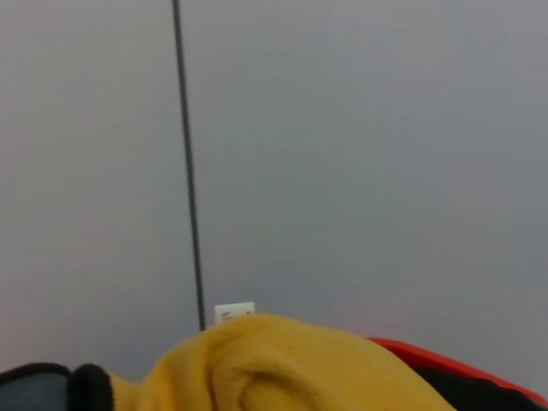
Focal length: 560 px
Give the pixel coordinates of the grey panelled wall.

(346, 152)

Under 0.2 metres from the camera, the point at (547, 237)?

no

